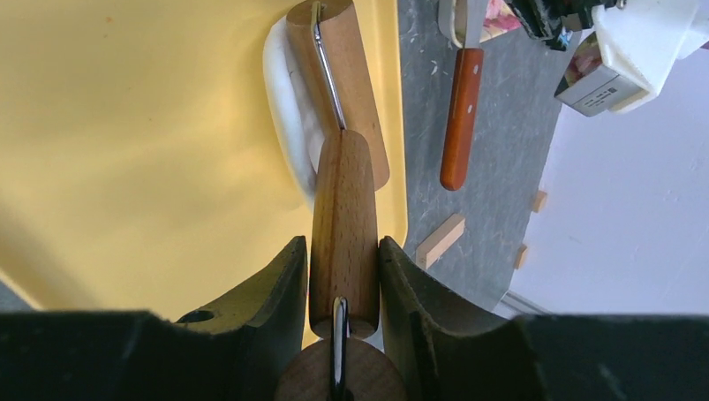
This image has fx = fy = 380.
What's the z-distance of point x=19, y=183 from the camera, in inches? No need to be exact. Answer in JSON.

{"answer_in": 5}

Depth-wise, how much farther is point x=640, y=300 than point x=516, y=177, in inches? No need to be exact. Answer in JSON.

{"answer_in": 4}

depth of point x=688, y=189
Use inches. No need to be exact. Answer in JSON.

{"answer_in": 22}

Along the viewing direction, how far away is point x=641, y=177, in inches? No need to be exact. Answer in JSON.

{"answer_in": 23}

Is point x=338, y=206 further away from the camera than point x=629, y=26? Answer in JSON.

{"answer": false}

